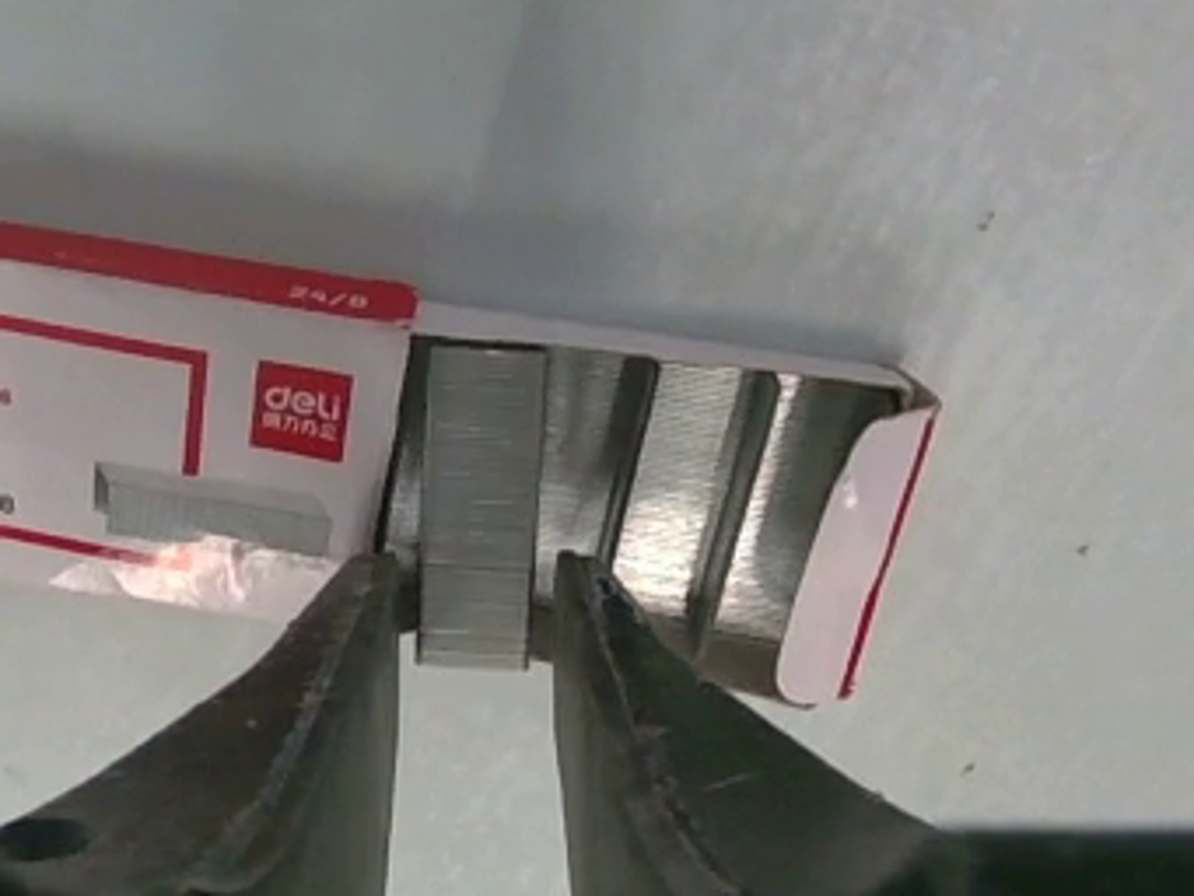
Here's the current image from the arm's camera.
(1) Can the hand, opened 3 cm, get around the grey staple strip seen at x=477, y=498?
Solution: yes
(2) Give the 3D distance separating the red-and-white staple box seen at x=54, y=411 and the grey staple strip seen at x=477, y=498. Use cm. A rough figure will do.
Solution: 5 cm
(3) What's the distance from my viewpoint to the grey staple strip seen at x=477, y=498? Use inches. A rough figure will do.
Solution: 6 in
